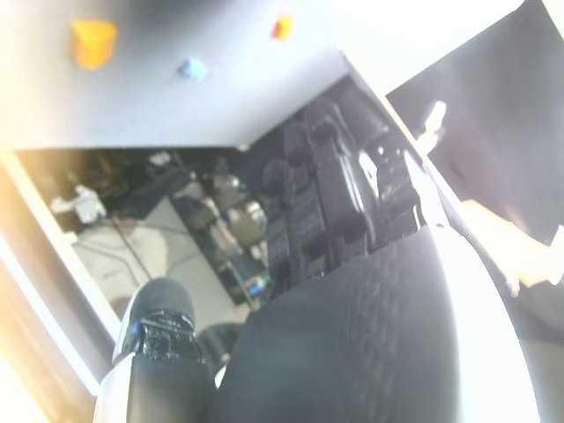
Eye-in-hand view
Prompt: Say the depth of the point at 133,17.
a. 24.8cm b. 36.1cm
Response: a

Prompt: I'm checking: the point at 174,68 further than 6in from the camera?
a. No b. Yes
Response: b

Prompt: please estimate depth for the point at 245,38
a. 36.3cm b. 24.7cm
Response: a

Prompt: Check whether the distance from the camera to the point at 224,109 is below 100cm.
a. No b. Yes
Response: b

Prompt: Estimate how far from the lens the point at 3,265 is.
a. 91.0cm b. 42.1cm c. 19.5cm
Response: b

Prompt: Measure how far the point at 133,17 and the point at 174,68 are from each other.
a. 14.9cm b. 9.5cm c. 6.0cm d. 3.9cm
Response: b

